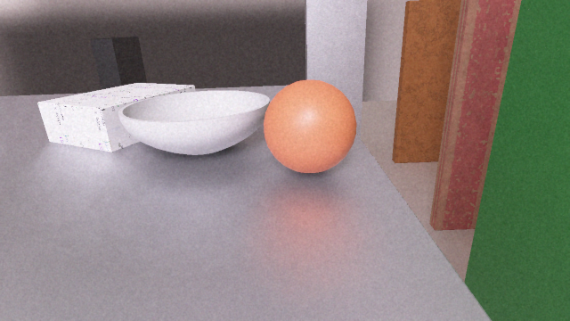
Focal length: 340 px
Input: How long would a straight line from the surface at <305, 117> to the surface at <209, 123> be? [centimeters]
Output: About 7.8 cm
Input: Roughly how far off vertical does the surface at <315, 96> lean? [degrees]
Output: About 52°
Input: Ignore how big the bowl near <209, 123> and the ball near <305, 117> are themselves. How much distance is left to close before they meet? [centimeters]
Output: About 1.8 cm
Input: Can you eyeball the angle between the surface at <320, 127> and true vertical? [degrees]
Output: About 13°
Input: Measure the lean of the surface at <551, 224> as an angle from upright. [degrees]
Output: About 0°
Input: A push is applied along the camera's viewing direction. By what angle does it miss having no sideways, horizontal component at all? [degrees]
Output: About 68°
